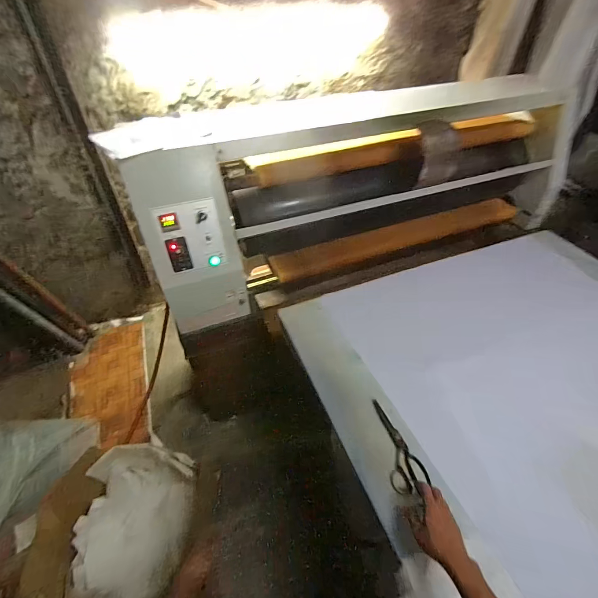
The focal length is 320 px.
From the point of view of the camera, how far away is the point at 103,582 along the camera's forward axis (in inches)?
39.66

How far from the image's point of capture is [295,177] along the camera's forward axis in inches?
45.25

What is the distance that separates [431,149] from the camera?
46.37 inches

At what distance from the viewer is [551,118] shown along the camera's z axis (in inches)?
52.11

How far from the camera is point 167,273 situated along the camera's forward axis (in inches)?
38.12

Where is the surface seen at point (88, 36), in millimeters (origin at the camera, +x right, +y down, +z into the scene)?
(-798, -993, 1213)

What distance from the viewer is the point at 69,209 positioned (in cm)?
160.1

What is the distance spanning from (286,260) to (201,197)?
466mm

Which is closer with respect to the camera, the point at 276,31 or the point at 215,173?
the point at 215,173

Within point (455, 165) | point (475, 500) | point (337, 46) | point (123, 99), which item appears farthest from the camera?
point (337, 46)

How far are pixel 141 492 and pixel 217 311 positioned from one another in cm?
71.1

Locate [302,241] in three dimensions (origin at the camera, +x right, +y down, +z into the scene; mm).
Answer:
(15, -229, 1286)

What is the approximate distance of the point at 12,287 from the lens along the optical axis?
1.537 m

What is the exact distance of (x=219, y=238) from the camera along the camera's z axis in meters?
0.984

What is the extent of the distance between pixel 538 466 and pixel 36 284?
2.145 m

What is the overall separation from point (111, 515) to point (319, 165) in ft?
4.591

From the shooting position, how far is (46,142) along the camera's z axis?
4.583 ft

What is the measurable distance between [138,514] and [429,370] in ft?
3.646

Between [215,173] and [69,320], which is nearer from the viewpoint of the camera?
[215,173]

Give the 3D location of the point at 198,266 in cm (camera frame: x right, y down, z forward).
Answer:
(-31.1, -10.1, 98.9)

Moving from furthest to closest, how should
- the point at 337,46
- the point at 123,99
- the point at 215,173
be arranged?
1. the point at 337,46
2. the point at 123,99
3. the point at 215,173

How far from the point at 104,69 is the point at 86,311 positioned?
48.92 inches

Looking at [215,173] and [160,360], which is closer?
[215,173]
